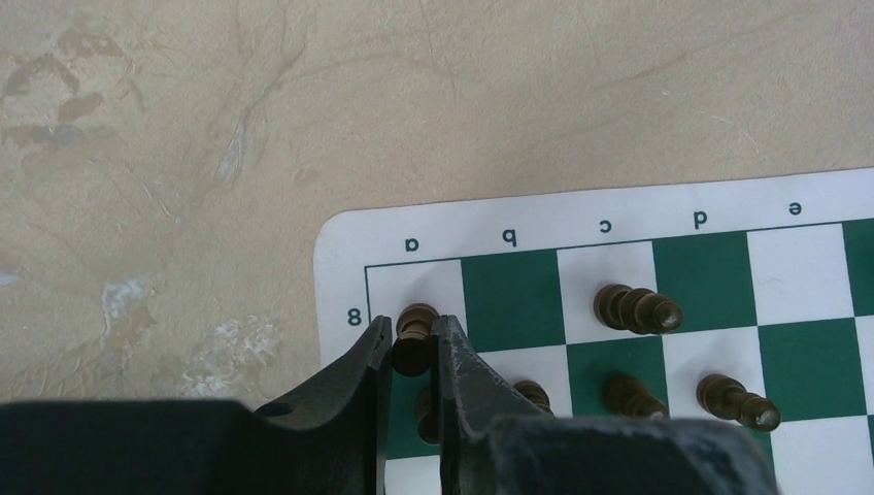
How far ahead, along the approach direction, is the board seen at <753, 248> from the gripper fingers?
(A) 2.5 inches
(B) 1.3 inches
(B)
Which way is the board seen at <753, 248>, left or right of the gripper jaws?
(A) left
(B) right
(B)
